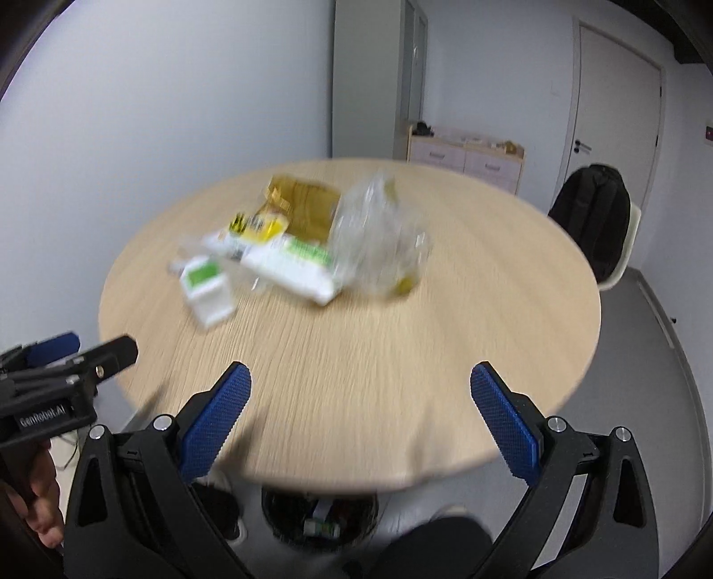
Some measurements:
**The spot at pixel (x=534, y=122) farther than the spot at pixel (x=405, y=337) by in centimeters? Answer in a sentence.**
From the camera, the spot at pixel (x=534, y=122) is more distant than the spot at pixel (x=405, y=337) by 131 cm.

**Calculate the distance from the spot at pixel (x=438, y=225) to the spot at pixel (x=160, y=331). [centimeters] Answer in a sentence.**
Taking depth into account, the spot at pixel (x=438, y=225) and the spot at pixel (x=160, y=331) are 37 cm apart.

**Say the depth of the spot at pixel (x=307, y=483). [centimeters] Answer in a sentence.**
In this image, the depth of the spot at pixel (x=307, y=483) is roughly 12 cm.

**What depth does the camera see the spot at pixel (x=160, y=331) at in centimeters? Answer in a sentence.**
Looking through the camera, the spot at pixel (x=160, y=331) is about 20 cm away.

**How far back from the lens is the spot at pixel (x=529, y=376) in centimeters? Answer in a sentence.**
The spot at pixel (x=529, y=376) lies at roughly 18 cm from the camera.

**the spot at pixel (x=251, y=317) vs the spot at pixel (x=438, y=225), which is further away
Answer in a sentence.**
Out of the spot at pixel (x=251, y=317) and the spot at pixel (x=438, y=225), the one further from the camera is the spot at pixel (x=438, y=225).

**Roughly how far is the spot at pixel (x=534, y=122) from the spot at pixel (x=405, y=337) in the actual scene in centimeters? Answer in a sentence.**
The straight-line distance between the spot at pixel (x=534, y=122) and the spot at pixel (x=405, y=337) is 227 cm.

